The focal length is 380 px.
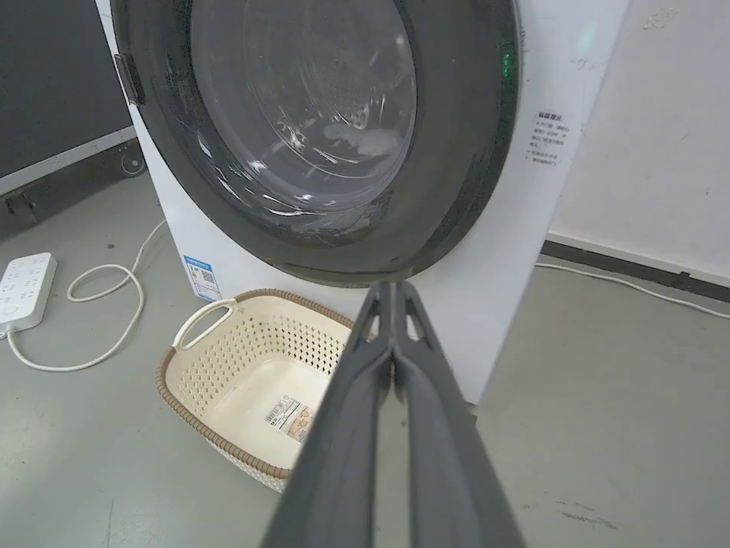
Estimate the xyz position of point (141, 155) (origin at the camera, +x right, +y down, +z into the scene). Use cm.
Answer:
(-78.0, -41.4, 132.1)

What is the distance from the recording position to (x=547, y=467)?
0.564 m

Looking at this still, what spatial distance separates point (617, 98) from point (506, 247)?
22.28 inches

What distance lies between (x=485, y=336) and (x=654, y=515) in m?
0.371

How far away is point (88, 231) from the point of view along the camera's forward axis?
106.5 centimetres

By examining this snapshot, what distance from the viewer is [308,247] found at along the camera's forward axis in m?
0.501

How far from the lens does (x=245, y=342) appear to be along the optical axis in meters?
0.669

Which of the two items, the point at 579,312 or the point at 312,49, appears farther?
the point at 579,312

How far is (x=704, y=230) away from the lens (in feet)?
2.529

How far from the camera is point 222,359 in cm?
63.6

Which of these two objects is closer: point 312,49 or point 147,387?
point 312,49

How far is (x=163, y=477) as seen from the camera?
0.557 m

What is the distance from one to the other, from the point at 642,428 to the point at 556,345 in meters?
0.204

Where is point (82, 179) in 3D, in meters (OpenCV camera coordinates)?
(-0.987, -0.331, 1.318)

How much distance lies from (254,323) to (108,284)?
47.1cm

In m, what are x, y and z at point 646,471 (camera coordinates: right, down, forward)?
(0.447, 0.314, 0.553)

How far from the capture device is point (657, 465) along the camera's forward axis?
0.559 m

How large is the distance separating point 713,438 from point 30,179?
1628 mm

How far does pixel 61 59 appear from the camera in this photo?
97.0 cm

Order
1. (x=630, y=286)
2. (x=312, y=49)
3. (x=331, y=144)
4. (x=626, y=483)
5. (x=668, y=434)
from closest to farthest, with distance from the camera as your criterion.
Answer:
(x=312, y=49) < (x=331, y=144) < (x=626, y=483) < (x=668, y=434) < (x=630, y=286)

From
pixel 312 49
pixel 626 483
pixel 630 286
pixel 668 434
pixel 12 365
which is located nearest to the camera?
pixel 312 49

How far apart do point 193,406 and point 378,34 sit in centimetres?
57.4

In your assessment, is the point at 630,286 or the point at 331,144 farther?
the point at 630,286
